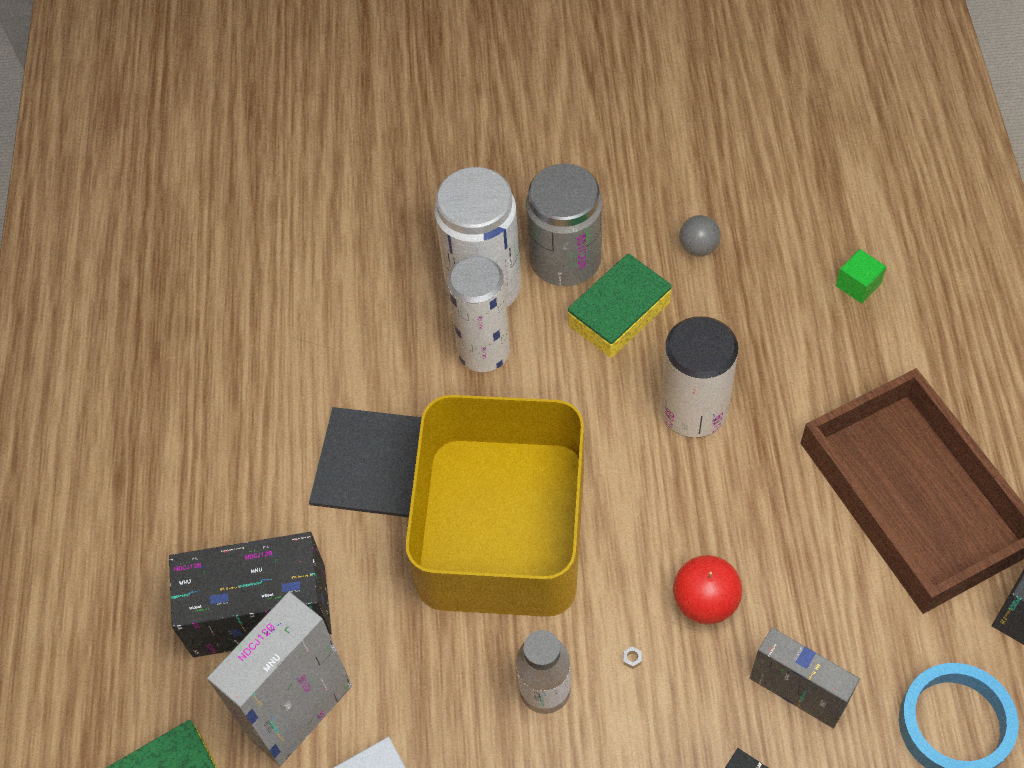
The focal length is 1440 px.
Please report the distance between the lens and the tile seen at x=367, y=462. In m, please.

1.39 metres

What distance is there between the can seen at x=479, y=313 and pixel x=522, y=32, in m?

0.47 metres

camera to the can seen at x=479, y=313 distance pls
In m, please.

1.35 metres

In this image, is the jar seen at x=564, y=224 over 2 metres away from the camera?

no

I want to know how far pixel x=256, y=575 is from the camera. In m, please.

1.26 metres

the depth at pixel x=515, y=86, in m?

1.63 metres

Looking at this photo, is pixel x=957, y=760 farther from the camera than pixel x=522, y=32?

no

